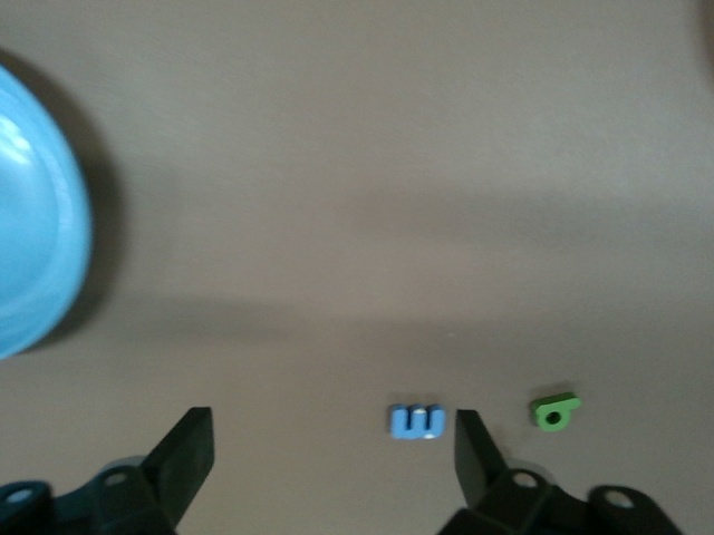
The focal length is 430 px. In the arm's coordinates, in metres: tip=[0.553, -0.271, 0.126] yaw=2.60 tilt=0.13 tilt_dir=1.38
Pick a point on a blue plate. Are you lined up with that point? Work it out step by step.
Blue plate: at (46, 225)
Spot straight below the gripper: (336, 322)
Gap right in the image ≈ -0.178 m
Gap up in the image ≈ 0.070 m
Image right, in the arm's axes = (cos(yaw), sin(yaw)) = (cos(2.60), sin(2.60)) = (-0.857, 0.516)
Image up, in the arm's axes = (-sin(yaw), cos(yaw)) = (-0.516, -0.857)
Move = gap right · image right + gap up · image up = -0.178 · (-0.857, 0.516) + 0.070 · (-0.516, -0.857) = (0.116, -0.152) m
New position = tip + move = (0.553, -0.271) + (0.116, -0.152) = (0.669, -0.423) m
Length of the move = √(0.116² + (-0.152)²) = 0.191 m
Lined up (within 0.02 m)? 0.191 ≥ 0.02, so no
